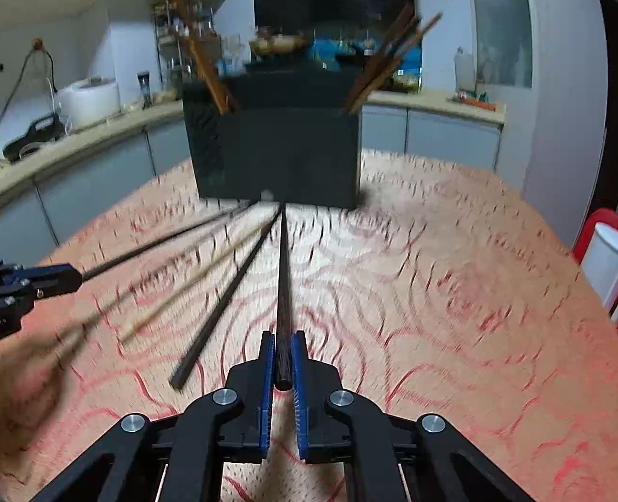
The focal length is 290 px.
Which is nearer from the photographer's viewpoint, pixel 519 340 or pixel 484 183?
pixel 519 340

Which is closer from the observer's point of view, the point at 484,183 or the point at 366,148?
the point at 484,183

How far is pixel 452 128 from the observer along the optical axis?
95.6 centimetres

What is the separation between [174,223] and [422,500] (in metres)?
0.344

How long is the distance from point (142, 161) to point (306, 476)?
38.42 inches

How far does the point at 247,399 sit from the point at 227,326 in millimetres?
122

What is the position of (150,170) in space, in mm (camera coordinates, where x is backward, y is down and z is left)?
(-863, -280, 526)

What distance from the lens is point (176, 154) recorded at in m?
0.981

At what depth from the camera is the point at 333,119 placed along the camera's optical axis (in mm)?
279

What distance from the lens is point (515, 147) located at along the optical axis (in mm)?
781

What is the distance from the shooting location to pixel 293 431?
5.07 inches

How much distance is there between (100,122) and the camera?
2.849 feet

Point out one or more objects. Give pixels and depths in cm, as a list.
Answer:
- dark chopstick (283, 272): 23.2 cm
- black utensil holder (276, 147): 31.1 cm

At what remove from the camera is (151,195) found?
40.9 cm

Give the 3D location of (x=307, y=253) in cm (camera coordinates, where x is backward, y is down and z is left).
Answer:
(-26.3, 0.3, 0.1)

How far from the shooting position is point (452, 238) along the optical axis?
0.947 ft

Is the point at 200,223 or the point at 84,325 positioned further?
the point at 200,223

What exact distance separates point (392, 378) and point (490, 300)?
0.119 metres
